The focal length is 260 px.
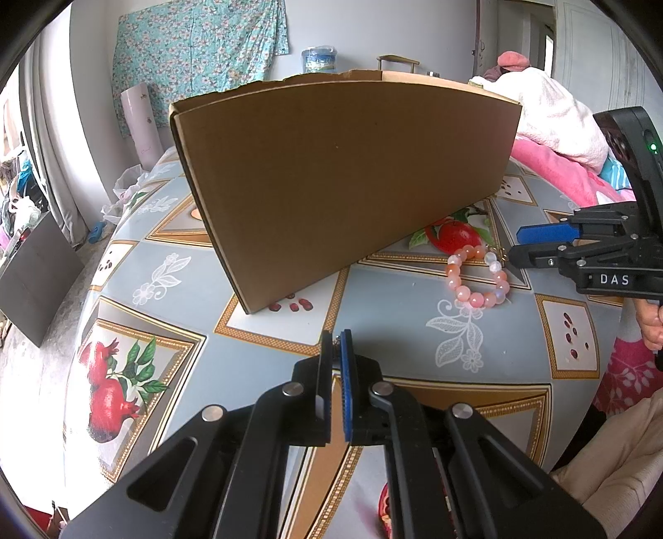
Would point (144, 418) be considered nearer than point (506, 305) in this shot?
Yes

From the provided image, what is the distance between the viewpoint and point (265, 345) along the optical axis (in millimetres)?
130

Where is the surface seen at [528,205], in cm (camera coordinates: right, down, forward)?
(22.6, -8.6, 22.1)

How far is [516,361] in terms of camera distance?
0.112 m

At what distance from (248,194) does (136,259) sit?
17.2 cm

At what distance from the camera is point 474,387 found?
107 mm

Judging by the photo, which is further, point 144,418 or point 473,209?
point 473,209

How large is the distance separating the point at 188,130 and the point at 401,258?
0.480 ft

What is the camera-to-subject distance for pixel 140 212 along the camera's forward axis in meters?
0.242

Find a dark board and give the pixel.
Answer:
(37,274)

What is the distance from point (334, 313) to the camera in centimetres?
14.3

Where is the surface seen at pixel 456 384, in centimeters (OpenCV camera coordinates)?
(6.2, 5.3, 10.9)

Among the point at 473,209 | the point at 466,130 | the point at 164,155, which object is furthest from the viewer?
the point at 164,155

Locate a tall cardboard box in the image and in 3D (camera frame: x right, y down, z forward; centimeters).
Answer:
(332, 166), at (0.0, -5.0, 10.6)

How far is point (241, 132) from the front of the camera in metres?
0.075

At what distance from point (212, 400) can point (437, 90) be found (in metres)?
0.200

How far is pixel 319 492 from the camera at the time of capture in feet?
0.263

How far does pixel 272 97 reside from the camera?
71mm

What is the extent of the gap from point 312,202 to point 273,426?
9.4cm
